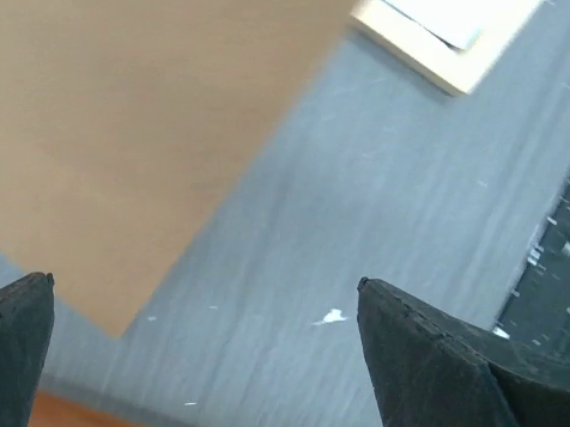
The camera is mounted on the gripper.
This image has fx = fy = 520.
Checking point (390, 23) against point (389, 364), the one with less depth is point (389, 364).
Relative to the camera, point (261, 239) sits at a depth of 35.3 centimeters.
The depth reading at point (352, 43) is 34.0 centimeters.
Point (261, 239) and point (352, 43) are 14.0 centimeters apart.
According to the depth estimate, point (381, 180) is 35.1 centimeters from the camera.
